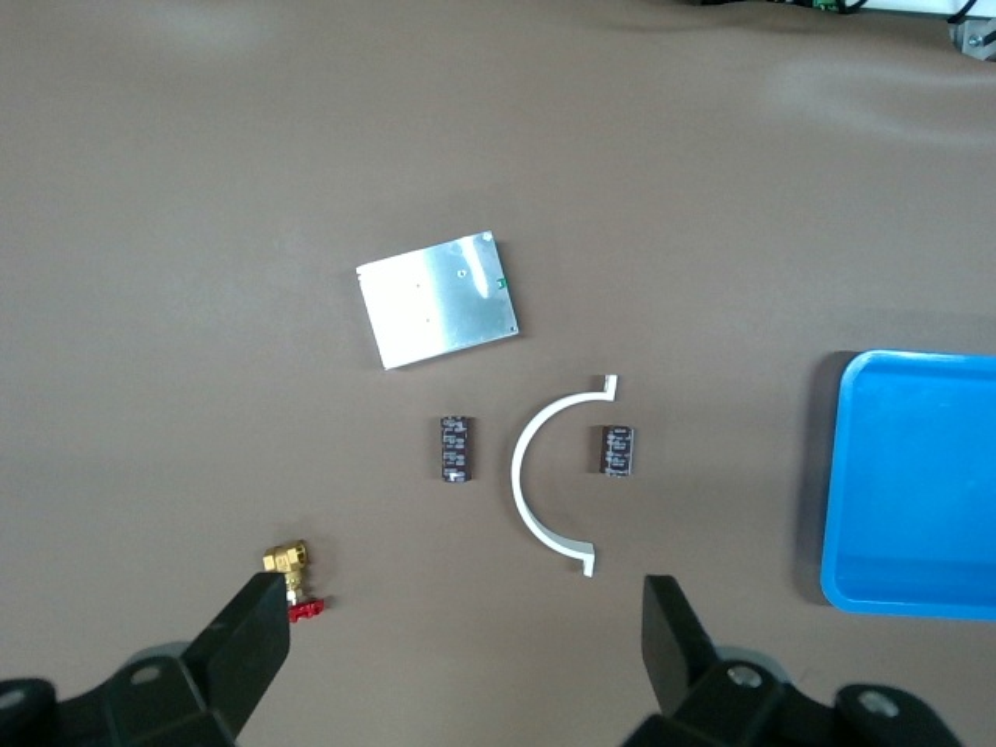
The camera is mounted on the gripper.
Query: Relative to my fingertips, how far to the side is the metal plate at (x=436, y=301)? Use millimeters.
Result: left 52 millimetres
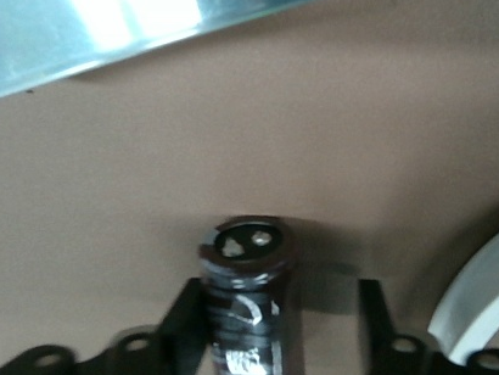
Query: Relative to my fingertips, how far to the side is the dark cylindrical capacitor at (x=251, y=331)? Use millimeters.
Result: left 7 millimetres
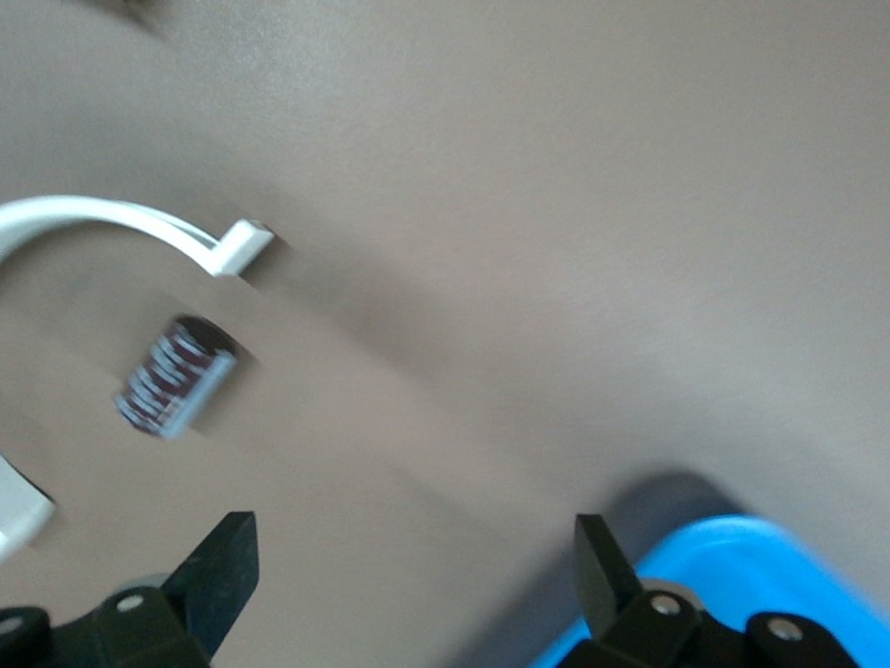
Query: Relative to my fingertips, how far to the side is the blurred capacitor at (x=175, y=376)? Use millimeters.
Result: left 99 millimetres
